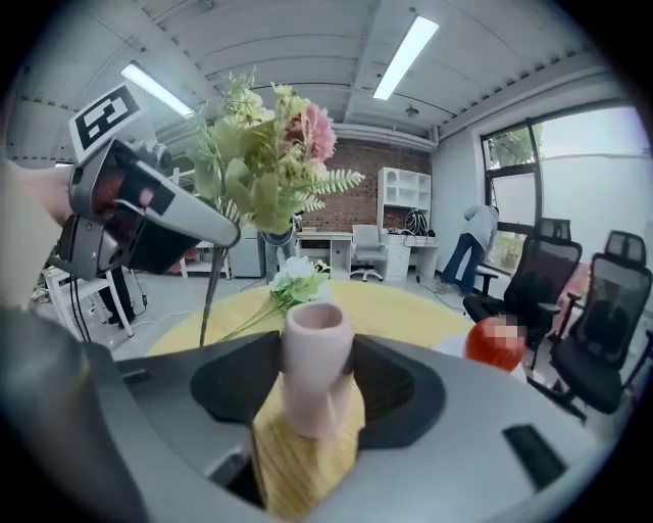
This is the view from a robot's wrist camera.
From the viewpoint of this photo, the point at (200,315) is 0.29 meters away.
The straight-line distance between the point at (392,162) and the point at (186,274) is 4.40 meters.
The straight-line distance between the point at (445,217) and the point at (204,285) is 4.27 meters.
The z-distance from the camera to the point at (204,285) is 2.10 meters.
